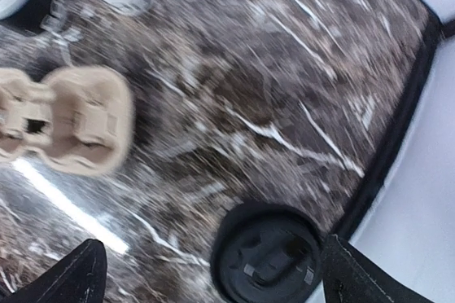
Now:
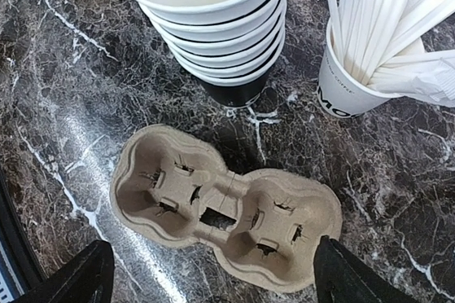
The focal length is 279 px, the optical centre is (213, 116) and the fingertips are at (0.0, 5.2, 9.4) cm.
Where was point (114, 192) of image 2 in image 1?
out of view
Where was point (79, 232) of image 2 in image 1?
out of view
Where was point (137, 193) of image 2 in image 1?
out of view
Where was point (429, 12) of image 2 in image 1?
out of view
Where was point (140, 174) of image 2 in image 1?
out of view
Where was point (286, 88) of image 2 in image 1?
[78, 5]
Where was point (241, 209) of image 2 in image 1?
[52, 112]
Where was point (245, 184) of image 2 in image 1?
[51, 90]
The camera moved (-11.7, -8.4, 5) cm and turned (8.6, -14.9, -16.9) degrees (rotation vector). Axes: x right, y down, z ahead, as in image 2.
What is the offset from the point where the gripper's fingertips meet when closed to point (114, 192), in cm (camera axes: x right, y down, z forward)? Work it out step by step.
Same point in image 1: out of view, so can't triangulate
Estimated depth ≈ 24.8 cm
Right of the camera ≈ -9.4 cm
Down from the camera ≈ 7.3 cm
Offset = (right, down, depth) - fingertips = (-9.4, 7.3, 24.8) - (0.0, 5.2, 9.4) = (-9.4, 2.1, 15.4) cm
Would closing now pinch that exact spot? no
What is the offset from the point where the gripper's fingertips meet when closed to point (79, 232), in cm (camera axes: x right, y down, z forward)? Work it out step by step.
Same point in image 1: out of view, so can't triangulate
Estimated depth ≈ 28.6 cm
Right of the camera ≈ -15.9 cm
Down from the camera ≈ 13.8 cm
Offset = (right, down, depth) - fingertips = (-15.9, 13.8, 28.6) - (0.0, 5.2, 9.4) = (-15.9, 8.6, 19.2) cm
Would closing now pinch that exact spot? no
